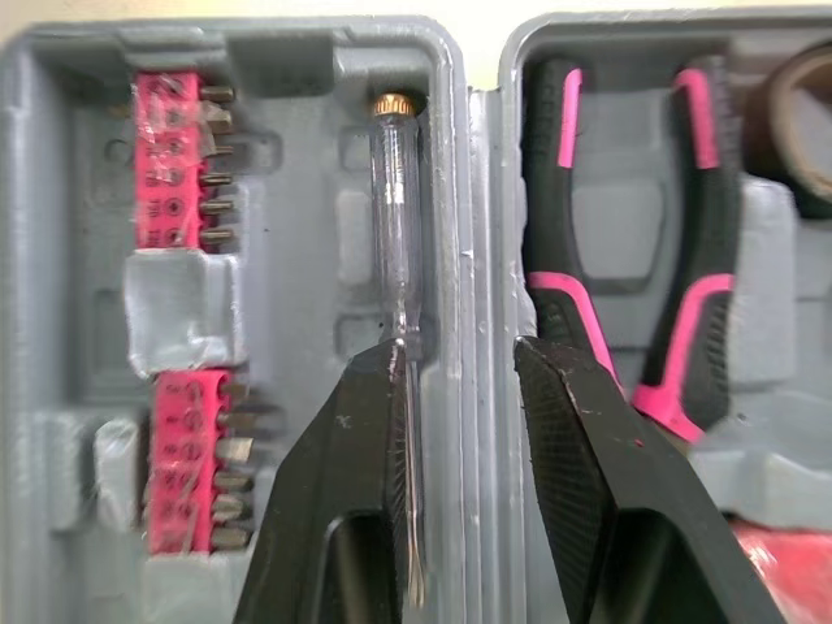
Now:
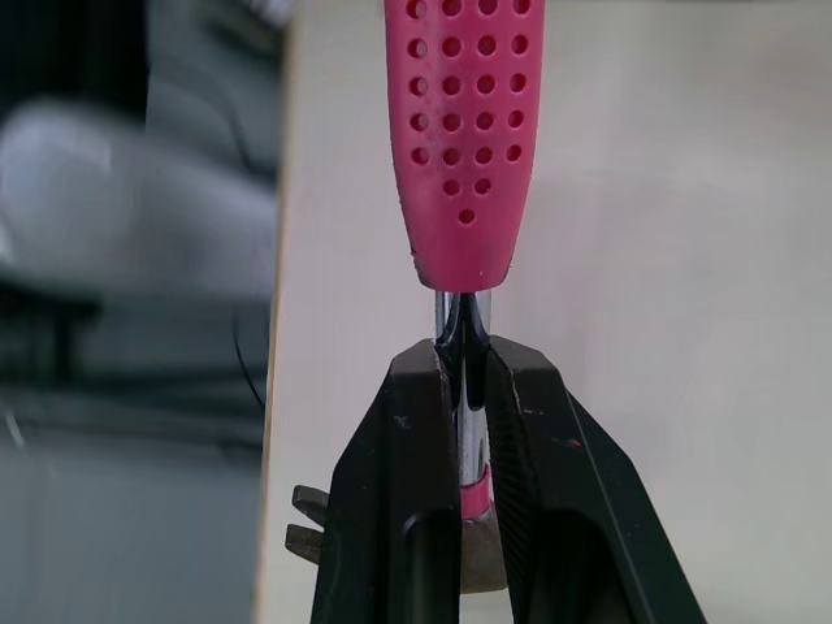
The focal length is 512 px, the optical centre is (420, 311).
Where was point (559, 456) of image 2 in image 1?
on the gripper
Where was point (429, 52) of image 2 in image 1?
moved
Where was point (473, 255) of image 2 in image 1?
moved
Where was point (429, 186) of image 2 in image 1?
moved
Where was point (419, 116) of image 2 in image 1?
moved
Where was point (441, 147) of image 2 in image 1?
moved
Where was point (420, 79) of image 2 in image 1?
moved
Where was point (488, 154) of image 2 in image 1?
moved
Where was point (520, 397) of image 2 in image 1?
on the gripper
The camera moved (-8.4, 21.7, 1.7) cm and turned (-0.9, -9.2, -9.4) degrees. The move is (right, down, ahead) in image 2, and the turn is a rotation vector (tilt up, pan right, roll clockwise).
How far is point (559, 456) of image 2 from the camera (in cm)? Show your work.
In image 1: it moves with the camera, so can't triangulate
Depth by eye: about 6.2 cm
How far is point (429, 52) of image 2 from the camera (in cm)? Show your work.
In image 1: it moved, so can't triangulate
Depth by eye: about 6.9 cm
